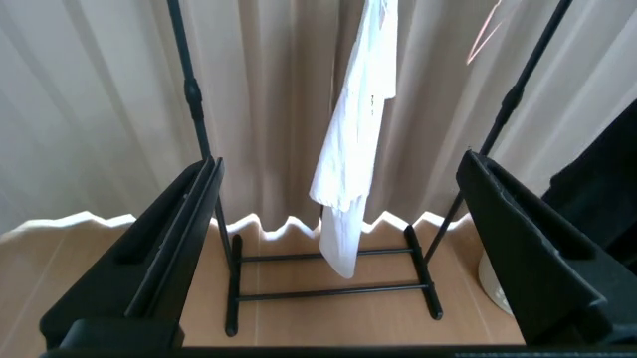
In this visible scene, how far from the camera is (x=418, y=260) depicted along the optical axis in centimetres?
131.9

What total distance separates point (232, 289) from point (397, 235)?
72.8 centimetres

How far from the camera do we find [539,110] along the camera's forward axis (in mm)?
1067

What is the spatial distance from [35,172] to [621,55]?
1930 millimetres

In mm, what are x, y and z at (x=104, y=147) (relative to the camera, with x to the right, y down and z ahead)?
(-708, -94, 1081)

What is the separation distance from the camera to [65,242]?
1361mm

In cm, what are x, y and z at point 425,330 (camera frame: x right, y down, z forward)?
(38.9, 55.3, 115.4)

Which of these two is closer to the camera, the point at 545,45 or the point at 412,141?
the point at 545,45

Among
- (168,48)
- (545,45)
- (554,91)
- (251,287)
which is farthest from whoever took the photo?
(251,287)

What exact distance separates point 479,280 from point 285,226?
82.5cm

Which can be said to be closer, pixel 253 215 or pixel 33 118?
pixel 33 118

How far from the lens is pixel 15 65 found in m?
0.867

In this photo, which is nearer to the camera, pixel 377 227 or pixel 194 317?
pixel 194 317

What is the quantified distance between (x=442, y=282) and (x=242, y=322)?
782 millimetres

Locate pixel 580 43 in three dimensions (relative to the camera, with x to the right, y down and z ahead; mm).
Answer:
(735, -368, 902)

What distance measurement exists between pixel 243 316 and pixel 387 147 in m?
0.788

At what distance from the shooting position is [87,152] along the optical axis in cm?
109.5

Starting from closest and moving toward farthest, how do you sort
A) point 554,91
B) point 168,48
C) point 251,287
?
point 168,48
point 554,91
point 251,287

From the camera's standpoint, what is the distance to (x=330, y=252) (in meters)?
0.875

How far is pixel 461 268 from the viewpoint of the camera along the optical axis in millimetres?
1338

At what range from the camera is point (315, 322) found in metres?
1.160

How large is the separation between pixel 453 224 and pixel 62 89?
1.551 metres

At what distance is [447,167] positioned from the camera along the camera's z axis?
4.020ft
